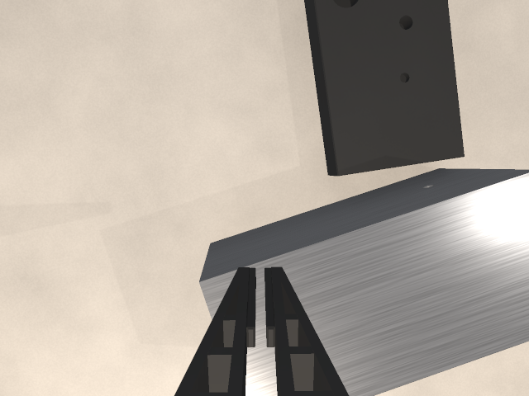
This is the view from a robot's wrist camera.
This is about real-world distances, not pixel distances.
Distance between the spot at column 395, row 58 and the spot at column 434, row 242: 0.09 m
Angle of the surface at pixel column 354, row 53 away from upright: 90 deg
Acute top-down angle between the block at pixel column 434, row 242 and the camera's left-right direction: 18 deg
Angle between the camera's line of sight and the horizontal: 84 deg
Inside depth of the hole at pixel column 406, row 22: 0.01 m
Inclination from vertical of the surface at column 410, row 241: 90 deg
